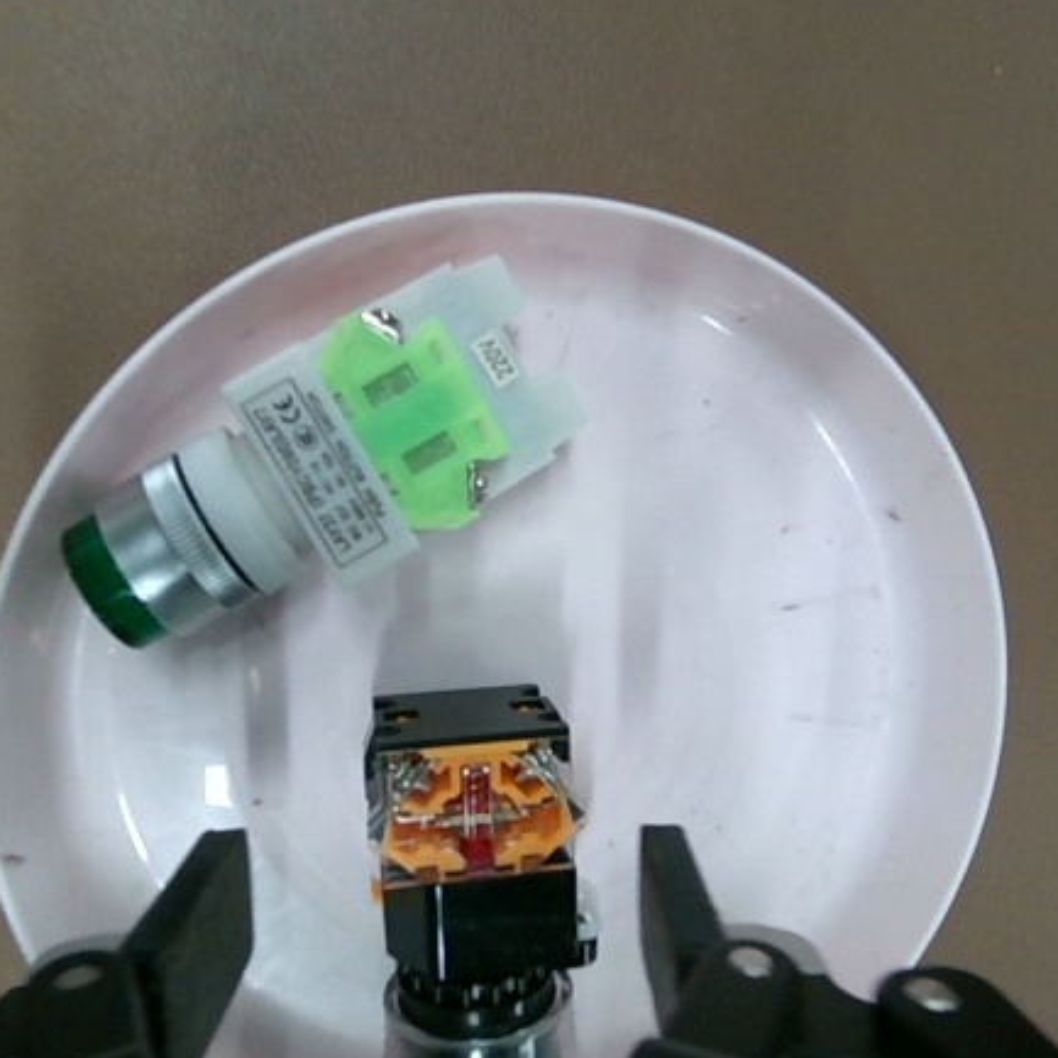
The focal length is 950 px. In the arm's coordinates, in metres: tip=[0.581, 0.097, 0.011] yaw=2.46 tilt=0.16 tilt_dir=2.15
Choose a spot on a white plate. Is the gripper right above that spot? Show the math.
White plate: pixel (746, 580)
Spot straight below the gripper: (446, 869)
Offset right in the picture ≈ 0.064 m
Offset up in the picture ≈ 0.044 m
Picture right, in the arm's axes = (cos(yaw), sin(yaw)) = (cos(2.46), sin(2.46)) = (-0.777, 0.630)
Picture up, in the arm's axes = (-sin(yaw), cos(yaw)) = (-0.630, -0.777)
Move = offset right * picture right + offset up * picture up = 0.064 * (-0.777, 0.630) + 0.044 * (-0.630, -0.777) = (-0.077, 0.006) m
Target = tip + move = (0.581, 0.097) + (-0.077, 0.006) = (0.504, 0.103) m
Distance to move = sqrt((-0.077)^2 + 0.006^2) = 0.077 m
Lined up (within 0.02 m)? 0.077 >= 0.02, so no
